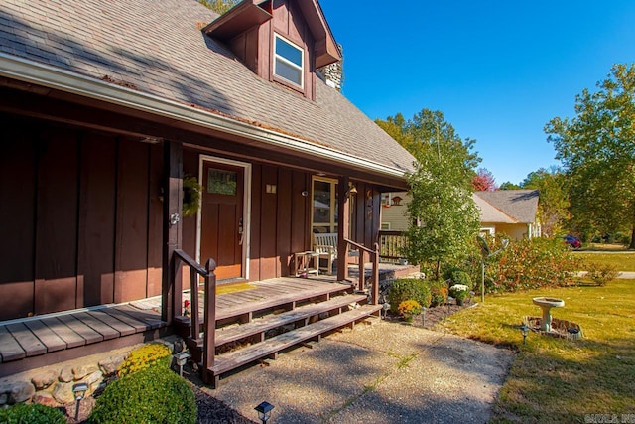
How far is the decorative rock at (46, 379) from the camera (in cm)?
287.9
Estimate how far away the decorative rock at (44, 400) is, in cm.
288.4
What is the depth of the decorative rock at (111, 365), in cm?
324.0
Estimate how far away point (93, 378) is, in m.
3.135
